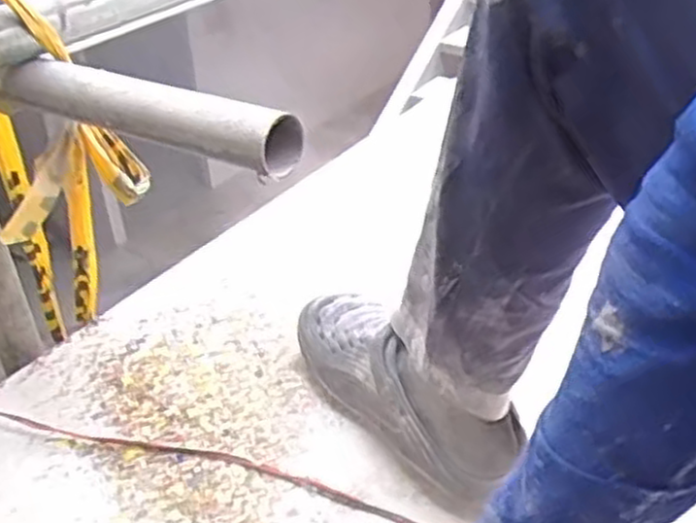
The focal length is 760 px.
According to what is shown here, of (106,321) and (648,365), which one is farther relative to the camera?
(106,321)

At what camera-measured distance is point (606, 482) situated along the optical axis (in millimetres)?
343

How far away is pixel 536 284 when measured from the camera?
1.777ft

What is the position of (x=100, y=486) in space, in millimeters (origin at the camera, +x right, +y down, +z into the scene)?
(-225, 204, 687)

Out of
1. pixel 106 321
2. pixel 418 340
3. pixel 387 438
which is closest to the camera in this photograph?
pixel 418 340

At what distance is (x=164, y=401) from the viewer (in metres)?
0.776

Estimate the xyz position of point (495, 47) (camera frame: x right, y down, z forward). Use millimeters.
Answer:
(91, -132, 467)

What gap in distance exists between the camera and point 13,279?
818mm

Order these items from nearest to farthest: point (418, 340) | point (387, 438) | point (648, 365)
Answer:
point (648, 365)
point (418, 340)
point (387, 438)

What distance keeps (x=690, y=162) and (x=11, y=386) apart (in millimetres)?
704

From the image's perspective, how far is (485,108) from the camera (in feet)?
1.598

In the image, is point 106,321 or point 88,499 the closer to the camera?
point 88,499

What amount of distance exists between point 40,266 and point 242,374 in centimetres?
33.7

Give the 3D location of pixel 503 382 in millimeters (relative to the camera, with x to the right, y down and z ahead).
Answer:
(123, 96, 600)

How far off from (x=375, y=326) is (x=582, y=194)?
302 mm

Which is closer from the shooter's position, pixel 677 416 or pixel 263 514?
pixel 677 416

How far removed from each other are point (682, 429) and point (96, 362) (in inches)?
25.62

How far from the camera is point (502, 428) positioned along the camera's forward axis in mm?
622

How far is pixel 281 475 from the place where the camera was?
0.694 meters

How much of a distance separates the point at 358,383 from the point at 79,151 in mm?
342

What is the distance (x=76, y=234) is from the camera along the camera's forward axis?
0.818 meters

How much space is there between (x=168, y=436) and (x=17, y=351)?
0.735 ft

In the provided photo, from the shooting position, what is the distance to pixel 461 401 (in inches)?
24.44
